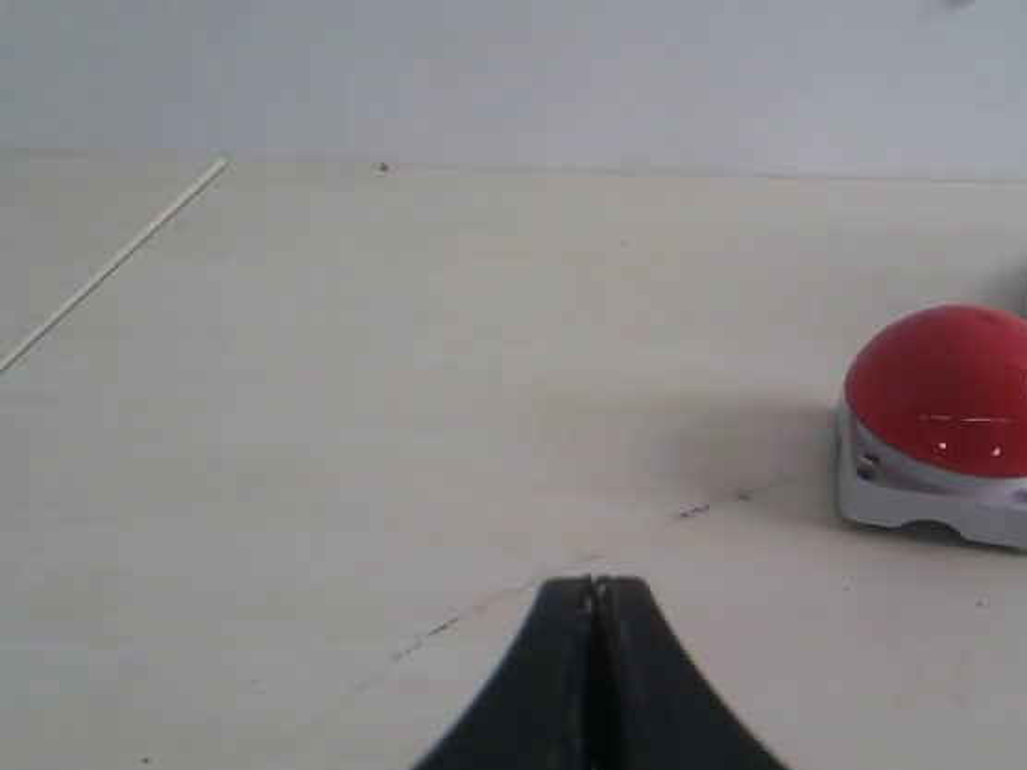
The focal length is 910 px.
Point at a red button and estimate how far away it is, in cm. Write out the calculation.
Position in the image: (965, 392)
Opposite edges: (945, 525), (981, 306)
Span in the image = sqrt((981 - 945)**2 + (525 - 306)**2) = 222 px
Physical span ~ 8.6 cm
Distance = focal length * physical span / span in the image = 910 * 8.6 / 222 = 35.3 cm
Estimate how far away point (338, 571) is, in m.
0.358
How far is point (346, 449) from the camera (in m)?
0.419
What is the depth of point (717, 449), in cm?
41.4
